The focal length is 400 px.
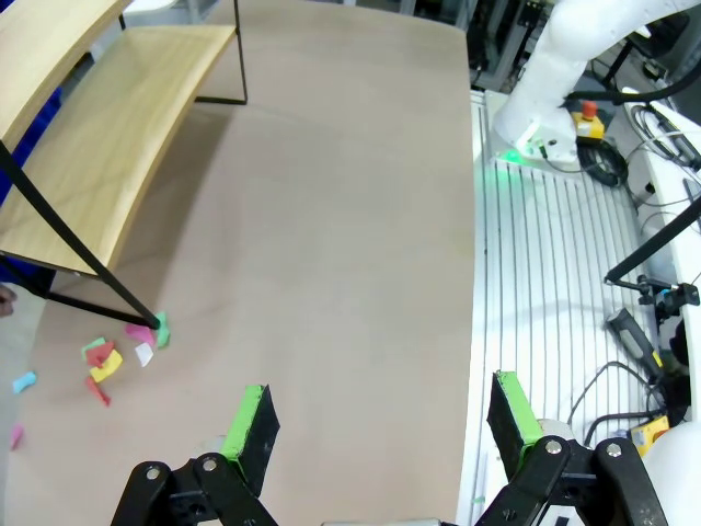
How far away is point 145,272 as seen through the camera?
1.600ft

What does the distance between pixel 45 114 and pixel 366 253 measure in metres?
0.60

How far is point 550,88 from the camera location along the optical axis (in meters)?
0.69

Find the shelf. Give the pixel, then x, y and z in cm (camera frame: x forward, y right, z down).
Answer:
(99, 133), at (38.2, -30.1, -16.1)

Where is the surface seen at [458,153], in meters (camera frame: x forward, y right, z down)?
(0.633, 0.174, -0.194)

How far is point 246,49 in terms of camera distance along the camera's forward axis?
702 millimetres

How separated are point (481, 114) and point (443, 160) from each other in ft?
1.24

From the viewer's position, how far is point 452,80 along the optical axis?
0.72 metres

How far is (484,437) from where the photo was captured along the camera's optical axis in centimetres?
57.7

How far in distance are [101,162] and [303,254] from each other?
0.28 meters

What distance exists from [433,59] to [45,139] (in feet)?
2.38

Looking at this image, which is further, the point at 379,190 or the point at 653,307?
the point at 653,307

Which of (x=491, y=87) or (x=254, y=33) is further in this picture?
(x=491, y=87)

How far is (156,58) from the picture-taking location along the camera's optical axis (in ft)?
1.45

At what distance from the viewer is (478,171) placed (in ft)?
2.69

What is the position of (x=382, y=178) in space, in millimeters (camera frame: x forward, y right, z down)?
(591, 43, -139)

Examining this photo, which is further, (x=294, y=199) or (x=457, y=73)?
(x=457, y=73)

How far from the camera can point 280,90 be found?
25.75 inches
